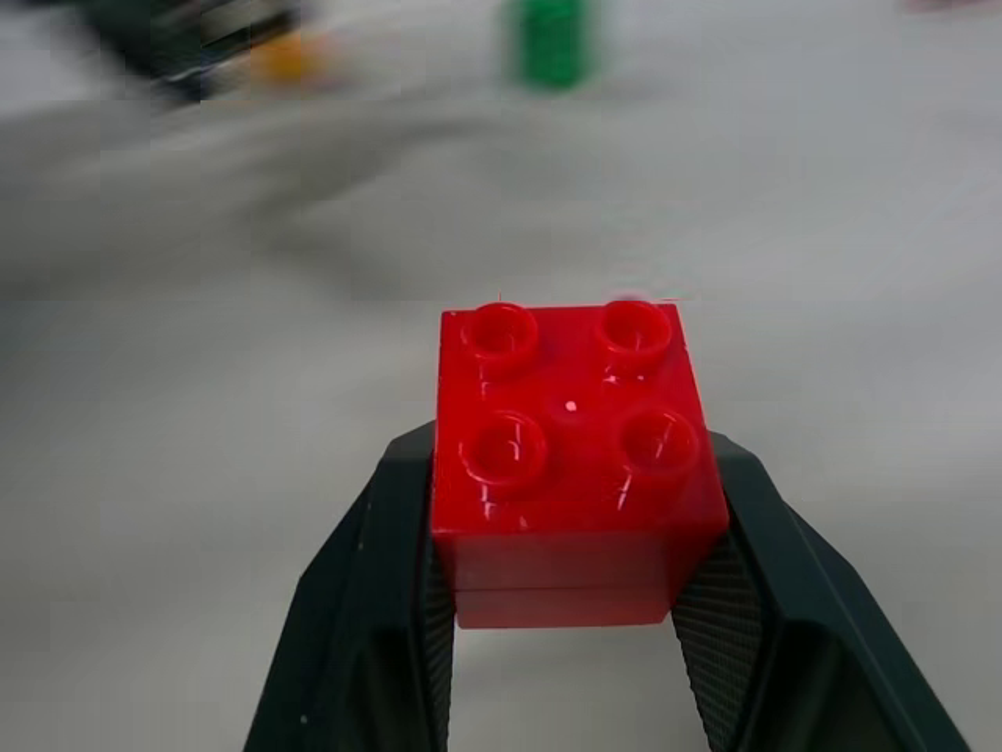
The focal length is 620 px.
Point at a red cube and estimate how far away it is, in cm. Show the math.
Location: (580, 508)
Edge pixels: (435, 466), (715, 461)
Apparent span = sqrt((715 - 435)^2 + (466 - 461)^2) = 280 px
True span ≈ 3.1 cm
Depth = focal length * true span / apparent span = 620 * 3.1 / 280 = 6.9 cm
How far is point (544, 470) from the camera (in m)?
0.066
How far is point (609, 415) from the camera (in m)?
0.071
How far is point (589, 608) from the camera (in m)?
0.082
